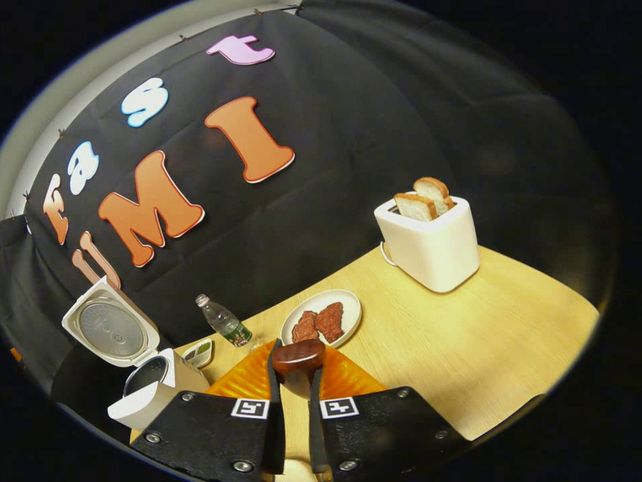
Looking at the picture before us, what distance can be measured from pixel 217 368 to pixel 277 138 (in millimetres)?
783

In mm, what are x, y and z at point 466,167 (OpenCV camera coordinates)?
(505, -282, 564)

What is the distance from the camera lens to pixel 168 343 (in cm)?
71.0

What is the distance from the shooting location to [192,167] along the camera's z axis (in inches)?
20.64

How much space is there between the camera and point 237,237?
0.621 metres

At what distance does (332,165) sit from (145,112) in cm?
69.6

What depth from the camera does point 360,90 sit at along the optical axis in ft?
1.747

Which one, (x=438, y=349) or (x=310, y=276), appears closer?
(x=438, y=349)

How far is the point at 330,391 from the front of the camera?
7.3cm

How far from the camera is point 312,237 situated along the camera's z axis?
66.8 centimetres

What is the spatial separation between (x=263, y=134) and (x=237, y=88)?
22.1 cm

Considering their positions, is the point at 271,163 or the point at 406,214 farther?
the point at 271,163

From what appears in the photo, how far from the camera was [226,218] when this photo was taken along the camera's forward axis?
1.959 ft

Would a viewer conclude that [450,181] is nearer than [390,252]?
No

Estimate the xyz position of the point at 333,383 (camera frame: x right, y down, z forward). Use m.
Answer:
(0.009, 0.075, 0.079)

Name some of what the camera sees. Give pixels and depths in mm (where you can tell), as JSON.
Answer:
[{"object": "toaster", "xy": [431, 241], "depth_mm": 310}, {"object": "table", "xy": [464, 361]}, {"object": "rice cooker", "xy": [144, 395]}]

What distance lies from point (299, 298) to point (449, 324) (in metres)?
0.455

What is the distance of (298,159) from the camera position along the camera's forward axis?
586mm
